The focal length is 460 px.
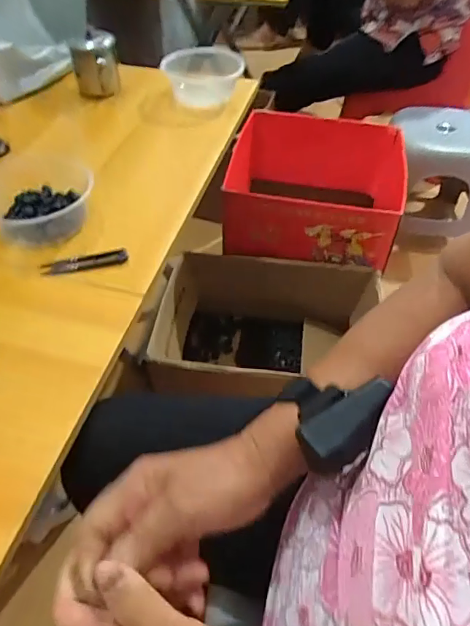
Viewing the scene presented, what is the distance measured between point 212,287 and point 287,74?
69.1 centimetres

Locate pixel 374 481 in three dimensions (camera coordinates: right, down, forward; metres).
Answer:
(0.077, 0.092, 0.252)

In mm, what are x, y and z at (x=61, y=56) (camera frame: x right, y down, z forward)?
(-313, -463, 830)

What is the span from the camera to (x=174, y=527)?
27.7cm

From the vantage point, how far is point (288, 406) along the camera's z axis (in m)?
0.32

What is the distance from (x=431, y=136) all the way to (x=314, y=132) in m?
0.37

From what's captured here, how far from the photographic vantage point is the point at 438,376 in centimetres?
22.3

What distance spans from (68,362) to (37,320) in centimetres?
6.7

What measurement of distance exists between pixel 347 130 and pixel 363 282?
1.302 ft

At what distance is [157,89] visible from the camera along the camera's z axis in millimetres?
826

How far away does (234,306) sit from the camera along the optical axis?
3.511ft

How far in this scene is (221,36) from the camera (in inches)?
67.76

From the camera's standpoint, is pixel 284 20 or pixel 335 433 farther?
pixel 284 20

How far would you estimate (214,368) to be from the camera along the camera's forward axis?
80.3 centimetres

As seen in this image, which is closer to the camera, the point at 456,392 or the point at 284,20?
the point at 456,392

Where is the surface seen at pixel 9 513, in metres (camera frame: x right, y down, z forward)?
(-0.184, 0.163, 0.374)

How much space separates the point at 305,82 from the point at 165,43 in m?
0.58

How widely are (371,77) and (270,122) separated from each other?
0.46 metres

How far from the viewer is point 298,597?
0.28 meters

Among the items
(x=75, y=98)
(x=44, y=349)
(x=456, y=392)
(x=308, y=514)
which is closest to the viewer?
(x=456, y=392)

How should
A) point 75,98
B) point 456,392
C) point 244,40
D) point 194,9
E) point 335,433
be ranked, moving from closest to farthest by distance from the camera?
point 456,392, point 335,433, point 75,98, point 194,9, point 244,40

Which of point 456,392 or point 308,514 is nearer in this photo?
point 456,392

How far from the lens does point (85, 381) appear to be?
17.53 inches
